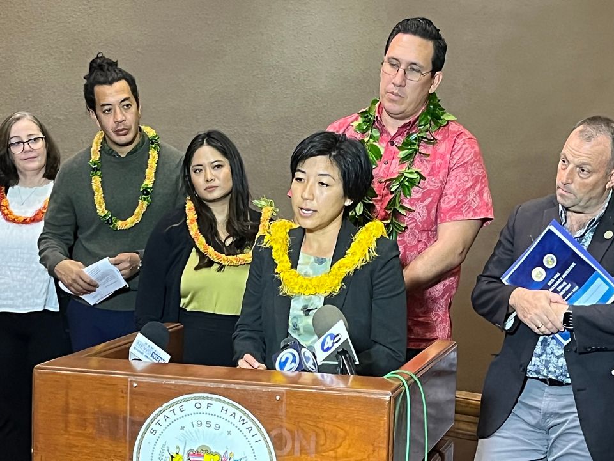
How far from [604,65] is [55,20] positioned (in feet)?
9.60

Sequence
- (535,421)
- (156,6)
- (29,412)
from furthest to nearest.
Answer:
(156,6) → (29,412) → (535,421)

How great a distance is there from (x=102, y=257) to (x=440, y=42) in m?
1.50

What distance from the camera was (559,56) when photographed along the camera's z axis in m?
4.74

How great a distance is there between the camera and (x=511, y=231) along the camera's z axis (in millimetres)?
2874

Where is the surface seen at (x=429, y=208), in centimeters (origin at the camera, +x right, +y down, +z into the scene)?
(38, -7, 282)

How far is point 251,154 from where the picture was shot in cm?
518

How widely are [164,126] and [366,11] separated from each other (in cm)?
130

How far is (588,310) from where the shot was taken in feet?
8.32

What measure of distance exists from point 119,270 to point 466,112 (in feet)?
7.64

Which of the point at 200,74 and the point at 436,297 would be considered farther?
the point at 200,74

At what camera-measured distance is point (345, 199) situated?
2306mm

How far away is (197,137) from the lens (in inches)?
122

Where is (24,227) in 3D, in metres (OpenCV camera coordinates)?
(-1.18, -0.01, 3.83)

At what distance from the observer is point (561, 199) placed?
8.75 ft

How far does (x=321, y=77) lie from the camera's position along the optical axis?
202 inches

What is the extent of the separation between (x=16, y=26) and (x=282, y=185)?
167cm

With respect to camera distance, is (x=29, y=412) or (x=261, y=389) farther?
(x=29, y=412)

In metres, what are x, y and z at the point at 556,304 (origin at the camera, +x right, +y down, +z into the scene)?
(0.70, 0.21, 2.56)

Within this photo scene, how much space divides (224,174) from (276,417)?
1495 mm

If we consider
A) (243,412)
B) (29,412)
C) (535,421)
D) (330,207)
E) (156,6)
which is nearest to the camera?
(243,412)

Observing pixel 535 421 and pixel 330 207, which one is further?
pixel 535 421

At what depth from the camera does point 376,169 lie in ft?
9.50
